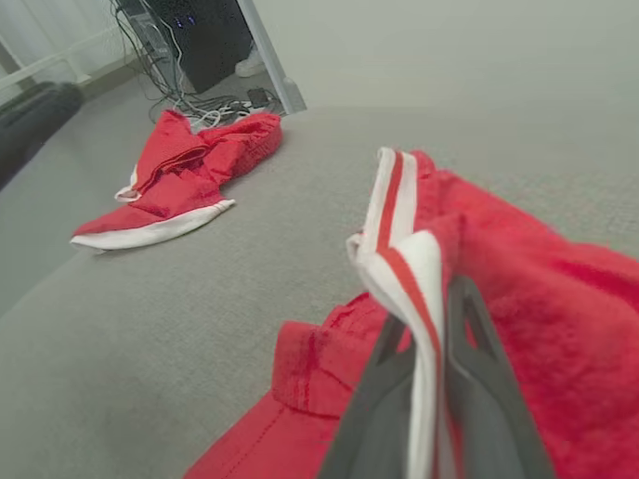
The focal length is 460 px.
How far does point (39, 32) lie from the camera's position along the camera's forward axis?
2598mm

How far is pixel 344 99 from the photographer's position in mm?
1082

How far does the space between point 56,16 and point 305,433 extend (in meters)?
2.973

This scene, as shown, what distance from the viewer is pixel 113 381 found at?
340 mm

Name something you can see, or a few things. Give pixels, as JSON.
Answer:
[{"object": "garment", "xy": [623, 360]}]

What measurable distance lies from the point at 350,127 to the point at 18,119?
1.214ft

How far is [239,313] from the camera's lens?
1.081 feet

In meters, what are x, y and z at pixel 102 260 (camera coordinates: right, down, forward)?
(-0.198, 0.020, 0.484)

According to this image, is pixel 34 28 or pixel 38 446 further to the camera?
pixel 34 28

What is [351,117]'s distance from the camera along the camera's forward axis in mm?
546

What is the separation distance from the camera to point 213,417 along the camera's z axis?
0.275 meters

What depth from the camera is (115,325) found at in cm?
38.8

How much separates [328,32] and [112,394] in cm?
84.7

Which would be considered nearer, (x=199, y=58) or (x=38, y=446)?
(x=38, y=446)

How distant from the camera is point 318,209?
1.292ft

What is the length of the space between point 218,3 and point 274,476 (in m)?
2.034

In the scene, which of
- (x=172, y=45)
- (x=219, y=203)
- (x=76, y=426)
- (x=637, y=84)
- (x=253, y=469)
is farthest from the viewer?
(x=172, y=45)

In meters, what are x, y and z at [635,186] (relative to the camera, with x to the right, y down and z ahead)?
(0.210, -0.037, 0.270)
